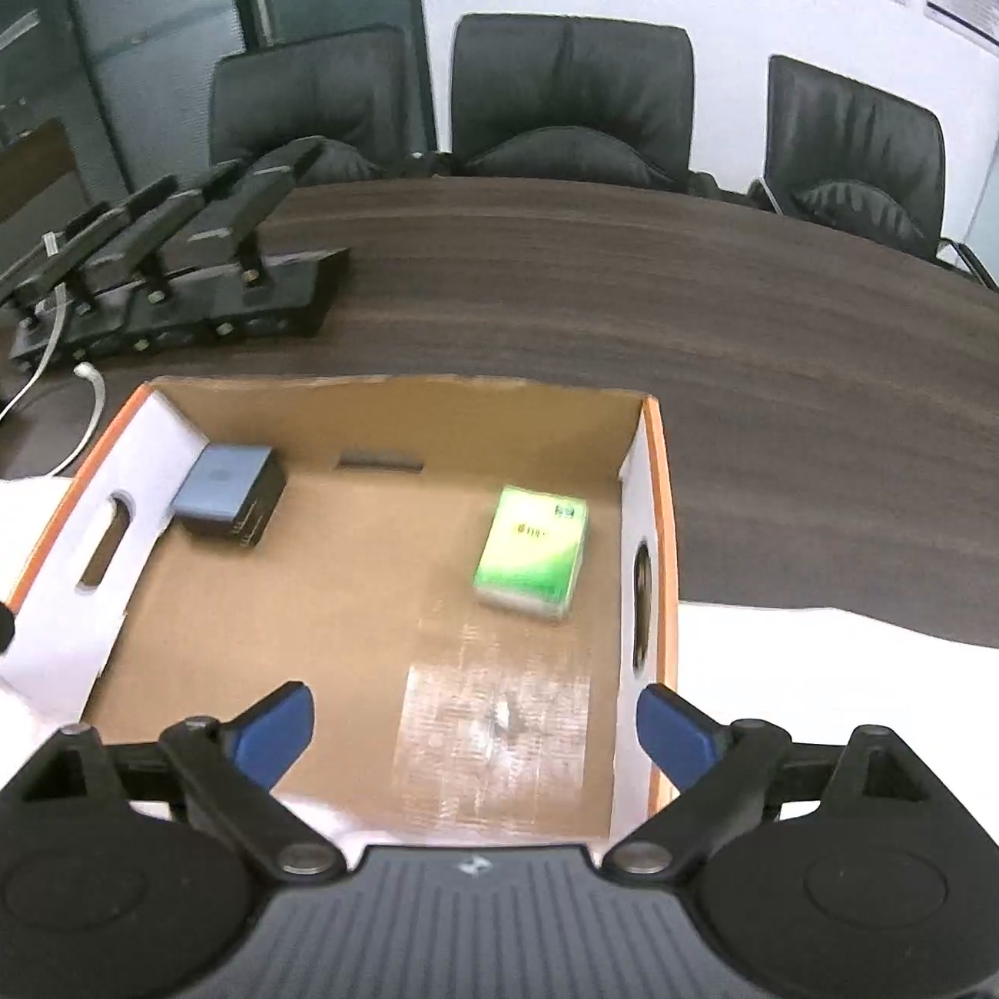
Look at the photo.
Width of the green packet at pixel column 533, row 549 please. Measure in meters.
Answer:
That'd be about 0.049 m.
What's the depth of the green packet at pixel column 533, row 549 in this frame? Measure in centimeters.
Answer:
I'd estimate 29.6 cm.
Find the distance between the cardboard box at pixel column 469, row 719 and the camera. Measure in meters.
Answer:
Depth: 0.269 m.
